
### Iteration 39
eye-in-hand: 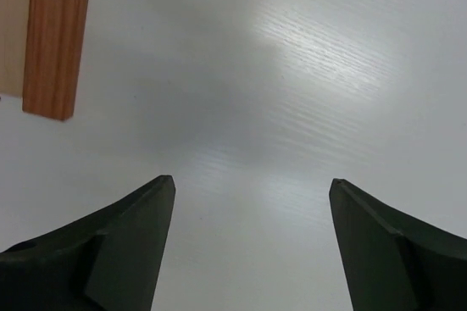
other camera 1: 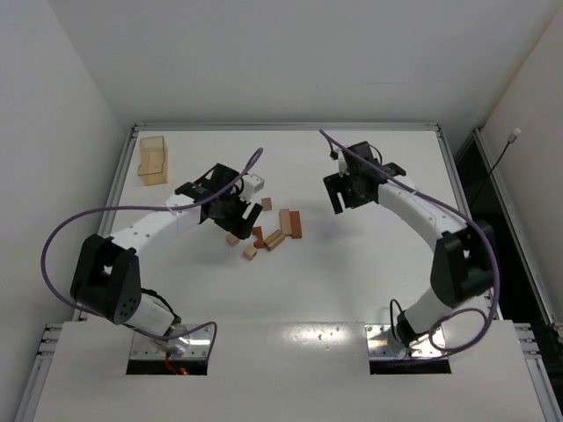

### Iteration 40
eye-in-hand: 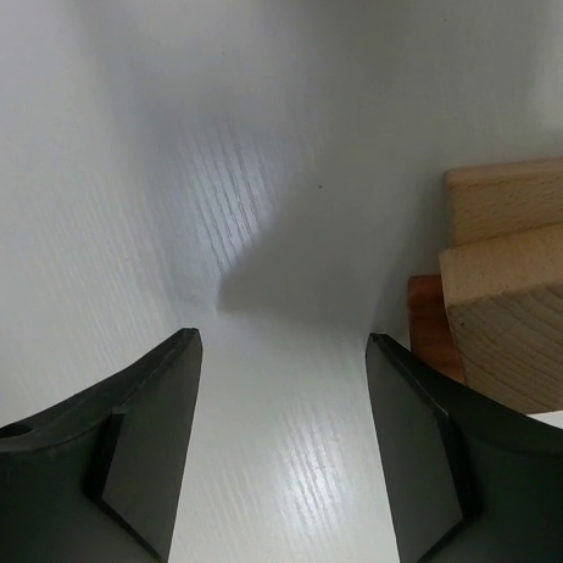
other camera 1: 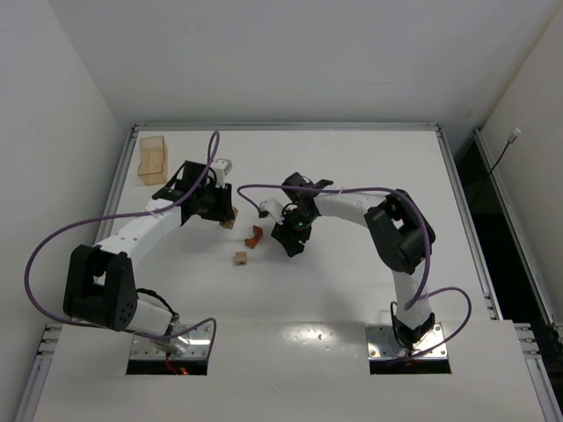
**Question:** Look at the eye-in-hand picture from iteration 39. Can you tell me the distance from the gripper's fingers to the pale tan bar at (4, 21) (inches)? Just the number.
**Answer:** 7.7

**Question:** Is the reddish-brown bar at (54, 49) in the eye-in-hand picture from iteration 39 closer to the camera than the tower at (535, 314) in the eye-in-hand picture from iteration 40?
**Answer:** no

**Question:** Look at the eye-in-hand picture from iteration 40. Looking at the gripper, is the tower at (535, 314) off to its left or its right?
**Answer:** right

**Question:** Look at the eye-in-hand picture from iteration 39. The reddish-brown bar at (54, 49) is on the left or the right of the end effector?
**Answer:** left

